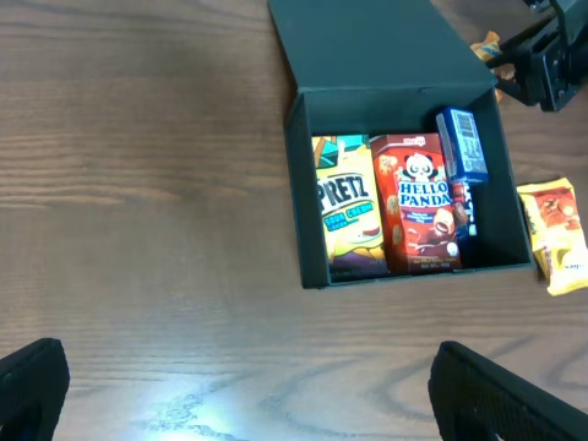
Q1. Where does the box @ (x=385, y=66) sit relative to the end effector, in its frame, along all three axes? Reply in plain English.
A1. The fingertips will meet the box @ (x=385, y=66) after a gripper-frame move of 139 mm right, 36 mm up and 353 mm forward.

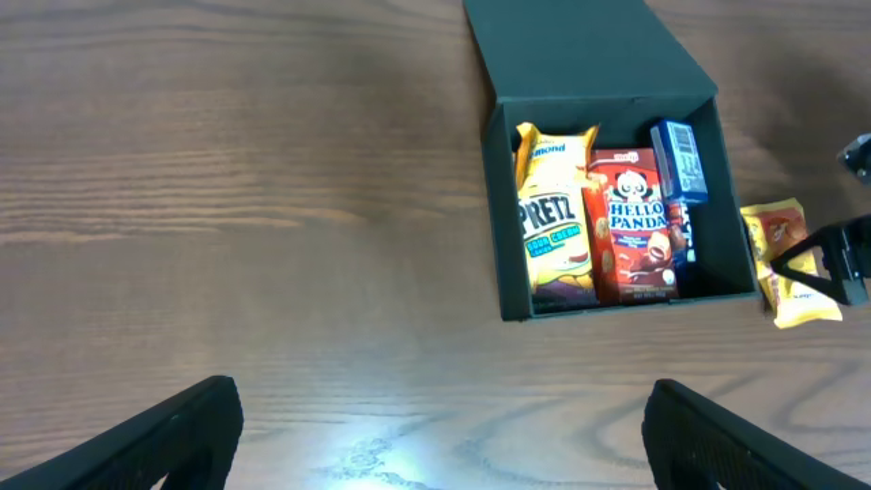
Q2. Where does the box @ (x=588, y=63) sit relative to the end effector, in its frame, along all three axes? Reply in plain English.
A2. The fingertips will meet the box @ (x=588, y=63) after a gripper-frame move of 138 mm right, 44 mm up and 367 mm forward.

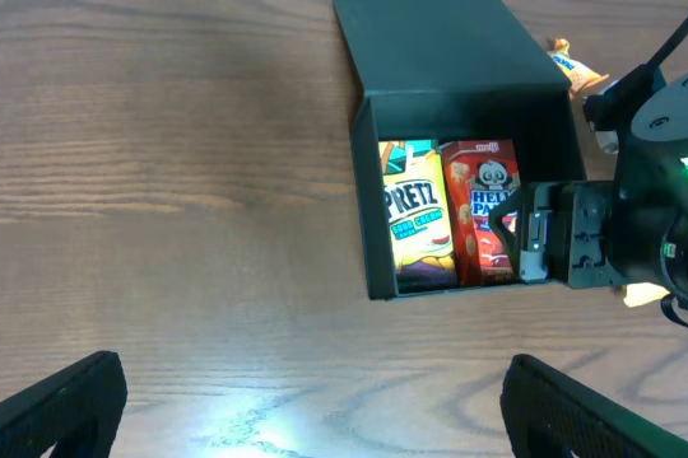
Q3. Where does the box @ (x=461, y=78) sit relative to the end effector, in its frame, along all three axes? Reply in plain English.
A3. The fingertips will meet the box @ (x=461, y=78) after a gripper-frame move of 142 mm right, 29 mm up and 339 mm forward.

